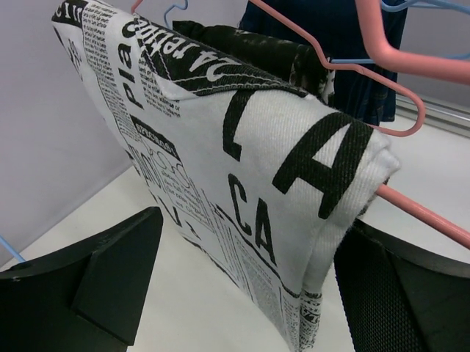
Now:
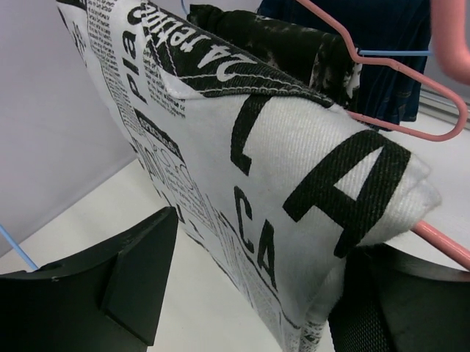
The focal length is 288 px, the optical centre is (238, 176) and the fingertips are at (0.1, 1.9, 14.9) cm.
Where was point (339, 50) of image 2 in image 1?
[313, 60]
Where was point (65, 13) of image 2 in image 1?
[61, 31]
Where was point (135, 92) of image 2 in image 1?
[131, 99]
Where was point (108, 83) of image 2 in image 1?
[104, 93]
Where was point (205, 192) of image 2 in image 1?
[201, 187]
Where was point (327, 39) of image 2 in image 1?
[302, 50]
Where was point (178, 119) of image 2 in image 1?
[174, 119]
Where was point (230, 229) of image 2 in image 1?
[226, 220]
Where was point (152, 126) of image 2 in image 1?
[148, 130]
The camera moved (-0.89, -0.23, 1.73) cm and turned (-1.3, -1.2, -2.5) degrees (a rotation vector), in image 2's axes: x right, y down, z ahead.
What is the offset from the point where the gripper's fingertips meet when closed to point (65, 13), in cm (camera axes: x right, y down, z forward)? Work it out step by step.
Match in image 1: (61, 31)
Lens distortion: small
Corrected for the turn = (61, 31) rotated by (1.3, 1.2, 2.5) degrees = (74, 17)
Disparity in x = 74 - 65 = 9 px, too small to triangulate
Depth by eye ~ 20.8 cm
Right of the camera ~ -12.7 cm
Down from the camera ~ -12.0 cm
Offset = (right, down, depth) - fingertips = (-12.7, -12.0, 20.8) - (0.1, 1.9, 14.9) = (-12.8, -13.9, 5.9) cm
Between the fingers? no
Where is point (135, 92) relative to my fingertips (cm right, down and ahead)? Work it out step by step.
Match in image 1: (131, 99)
Lens distortion: small
Corrected for the turn = (131, 99) rotated by (1.3, 1.2, 2.5) degrees = (141, 88)
Disparity in x = 141 - 135 = 6 px, too small to triangulate
Depth by eye ~ 17.5 cm
Right of the camera = (x - centre x) * depth / focal length = (135 - 238) * 17.5 / 288 = -6.3 cm
Down from the camera = (y - centre y) * depth / focal length = (92 - 176) * 17.5 / 288 = -5.1 cm
Offset = (right, down, depth) - fingertips = (-6.3, -5.1, 17.5) - (0.1, 1.9, 14.9) = (-6.4, -7.0, 2.6) cm
Between the fingers? no
